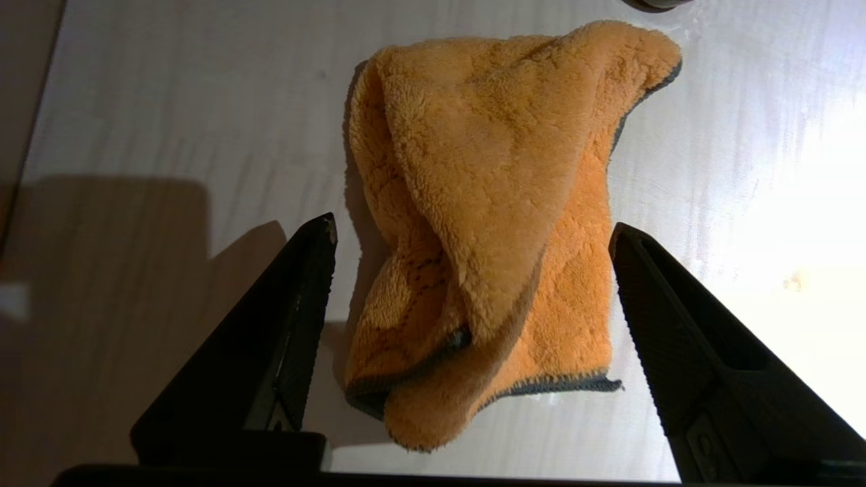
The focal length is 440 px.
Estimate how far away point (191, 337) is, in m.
0.163
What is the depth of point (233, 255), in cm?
16.7
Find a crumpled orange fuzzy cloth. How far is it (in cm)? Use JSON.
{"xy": [486, 223], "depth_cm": 13.1}
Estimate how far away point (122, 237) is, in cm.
15.7
